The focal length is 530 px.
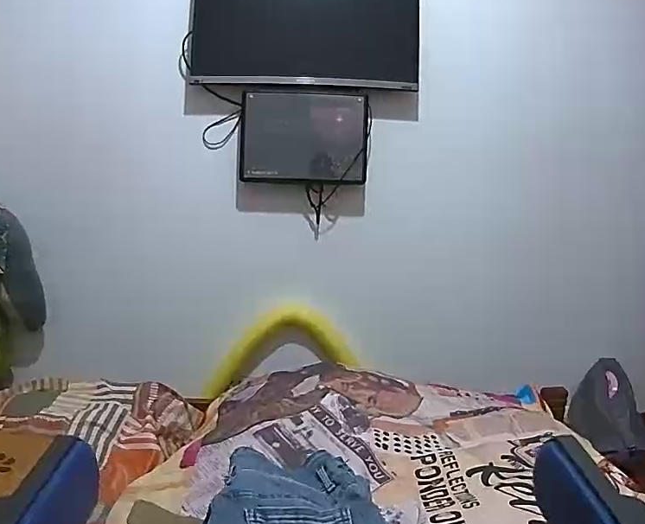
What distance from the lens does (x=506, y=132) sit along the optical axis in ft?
5.698

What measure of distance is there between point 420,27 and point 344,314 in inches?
39.93

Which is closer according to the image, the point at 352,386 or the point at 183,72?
the point at 352,386

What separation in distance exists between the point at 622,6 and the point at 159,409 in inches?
84.55

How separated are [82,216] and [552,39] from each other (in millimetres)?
1774

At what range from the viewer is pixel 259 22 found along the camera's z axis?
1556mm

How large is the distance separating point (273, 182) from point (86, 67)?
768mm

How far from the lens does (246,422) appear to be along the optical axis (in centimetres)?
89.5

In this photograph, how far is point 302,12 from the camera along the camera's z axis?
61.42 inches

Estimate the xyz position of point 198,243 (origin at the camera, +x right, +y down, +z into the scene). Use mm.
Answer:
(-405, -63, 1712)

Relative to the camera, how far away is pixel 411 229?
176.2 centimetres

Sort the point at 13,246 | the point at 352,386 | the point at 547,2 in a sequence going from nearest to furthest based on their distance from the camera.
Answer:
the point at 352,386
the point at 13,246
the point at 547,2

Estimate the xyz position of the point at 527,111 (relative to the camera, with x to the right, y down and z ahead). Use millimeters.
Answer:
(722, -538, 1730)

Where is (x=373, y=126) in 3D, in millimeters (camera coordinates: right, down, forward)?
(168, -444, 1702)

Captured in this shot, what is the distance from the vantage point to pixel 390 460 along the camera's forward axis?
0.812 metres

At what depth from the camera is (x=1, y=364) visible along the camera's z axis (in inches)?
62.04

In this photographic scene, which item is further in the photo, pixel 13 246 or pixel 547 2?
pixel 547 2

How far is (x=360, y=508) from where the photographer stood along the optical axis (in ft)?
1.829

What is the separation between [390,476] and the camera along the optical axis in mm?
780

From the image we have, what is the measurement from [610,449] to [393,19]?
5.307 ft

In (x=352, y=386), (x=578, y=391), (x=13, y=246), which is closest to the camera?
(x=352, y=386)

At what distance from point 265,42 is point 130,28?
0.478m

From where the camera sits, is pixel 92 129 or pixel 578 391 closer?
pixel 92 129
